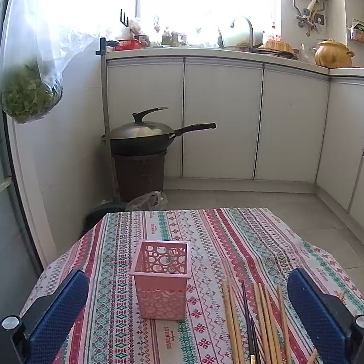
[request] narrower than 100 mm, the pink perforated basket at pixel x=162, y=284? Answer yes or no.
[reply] yes
